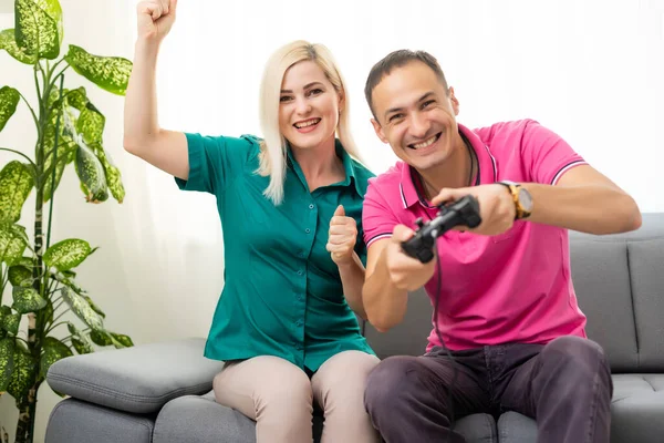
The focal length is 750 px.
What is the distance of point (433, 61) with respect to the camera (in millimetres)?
1646

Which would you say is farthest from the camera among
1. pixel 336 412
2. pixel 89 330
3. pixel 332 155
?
pixel 89 330

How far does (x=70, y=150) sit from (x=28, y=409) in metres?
0.84

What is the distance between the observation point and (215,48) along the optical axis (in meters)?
2.75

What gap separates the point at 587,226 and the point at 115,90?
1582 mm

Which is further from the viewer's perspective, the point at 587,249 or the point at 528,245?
the point at 587,249

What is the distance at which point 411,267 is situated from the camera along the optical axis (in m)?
1.27

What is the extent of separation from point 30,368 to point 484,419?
144 cm

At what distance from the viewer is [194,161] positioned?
1825 mm

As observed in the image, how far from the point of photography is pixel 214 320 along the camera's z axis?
6.22 feet

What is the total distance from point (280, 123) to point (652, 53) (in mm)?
1299

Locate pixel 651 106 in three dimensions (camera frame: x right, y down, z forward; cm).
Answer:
(102, -37, 241)

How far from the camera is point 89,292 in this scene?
2922 mm

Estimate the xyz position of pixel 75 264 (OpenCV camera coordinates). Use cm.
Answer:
(-81, 13, 237)

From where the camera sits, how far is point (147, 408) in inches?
70.5

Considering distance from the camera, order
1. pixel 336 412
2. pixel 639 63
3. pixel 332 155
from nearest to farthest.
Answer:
1. pixel 336 412
2. pixel 332 155
3. pixel 639 63

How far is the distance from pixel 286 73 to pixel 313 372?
2.39 feet

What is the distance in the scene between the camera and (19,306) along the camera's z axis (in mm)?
2203

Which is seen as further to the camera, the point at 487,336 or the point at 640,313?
the point at 640,313

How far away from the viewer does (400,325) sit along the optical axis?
226 cm

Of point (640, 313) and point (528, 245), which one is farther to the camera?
point (640, 313)

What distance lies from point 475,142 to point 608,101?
99cm

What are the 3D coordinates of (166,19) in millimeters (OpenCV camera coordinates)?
(-379, -463, 1721)
